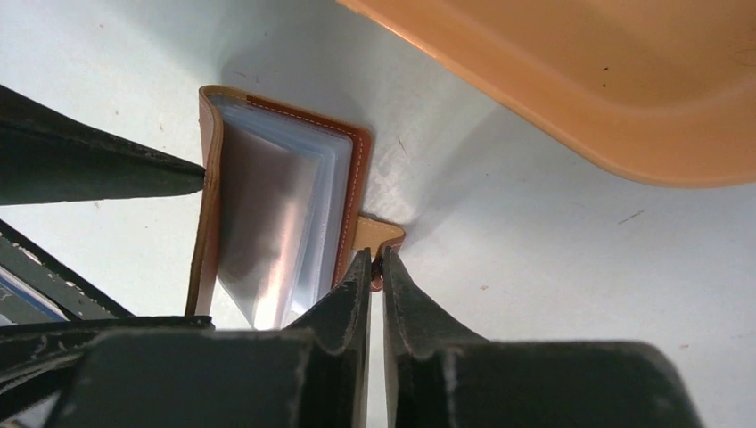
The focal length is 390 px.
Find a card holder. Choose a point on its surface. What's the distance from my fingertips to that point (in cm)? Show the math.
Where the fingertips would meet: at (377, 257), depth ≈ 14.9 cm
Card holder: at (282, 227), depth ≈ 16.7 cm
Forward = object depth − fingertip depth = 16.7 − 14.9 = 1.8 cm
Right of the fingertips ≈ -4.1 cm
Down from the fingertips ≈ -1.1 cm
Total distance = √(forward² + right² + down²) = √(1.8² + (-4.1)² + (-1.1)²) = 4.6 cm
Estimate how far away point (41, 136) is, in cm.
10.0
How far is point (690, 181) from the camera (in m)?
0.09
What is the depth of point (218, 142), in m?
0.15
